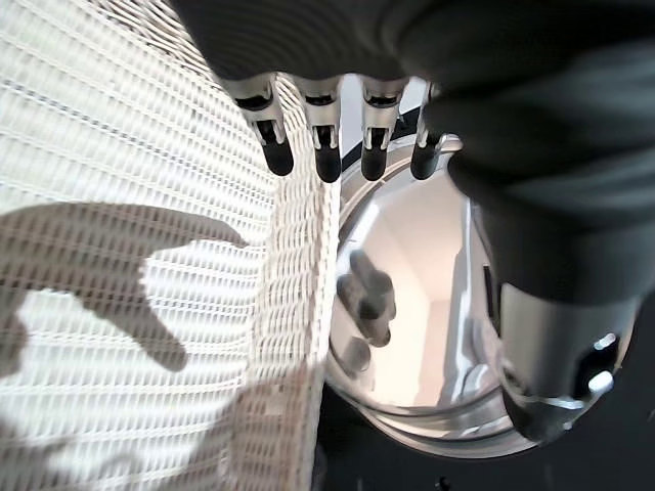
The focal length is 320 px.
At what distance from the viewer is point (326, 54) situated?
0.068m

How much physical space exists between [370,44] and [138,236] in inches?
8.34

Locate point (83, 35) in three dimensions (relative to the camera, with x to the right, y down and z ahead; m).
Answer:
(-0.162, -0.147, 0.204)

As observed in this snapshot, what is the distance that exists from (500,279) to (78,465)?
0.243m

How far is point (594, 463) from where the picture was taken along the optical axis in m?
0.249

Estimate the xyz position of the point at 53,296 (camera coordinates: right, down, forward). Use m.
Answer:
(-0.159, 0.018, 0.182)

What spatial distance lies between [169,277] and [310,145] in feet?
0.549

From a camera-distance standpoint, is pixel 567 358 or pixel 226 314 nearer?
pixel 567 358

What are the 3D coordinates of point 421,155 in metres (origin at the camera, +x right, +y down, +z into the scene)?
(0.039, -0.049, 0.144)

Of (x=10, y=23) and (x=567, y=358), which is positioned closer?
(x=567, y=358)

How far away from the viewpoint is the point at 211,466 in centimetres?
24.3

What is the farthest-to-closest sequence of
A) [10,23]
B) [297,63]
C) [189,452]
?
[189,452], [10,23], [297,63]

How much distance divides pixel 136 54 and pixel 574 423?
1.445 feet

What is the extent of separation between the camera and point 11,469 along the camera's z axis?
0.161 metres

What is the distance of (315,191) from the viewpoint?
11.05 inches

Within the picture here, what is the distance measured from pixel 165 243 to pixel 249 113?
0.157 m

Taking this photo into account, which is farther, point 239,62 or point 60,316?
point 60,316

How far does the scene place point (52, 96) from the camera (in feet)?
0.622

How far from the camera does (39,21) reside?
18.5 cm

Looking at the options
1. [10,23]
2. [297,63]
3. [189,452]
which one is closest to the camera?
[297,63]

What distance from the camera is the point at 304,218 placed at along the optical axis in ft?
0.920

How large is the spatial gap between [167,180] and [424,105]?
0.737ft

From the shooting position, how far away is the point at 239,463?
24.7cm
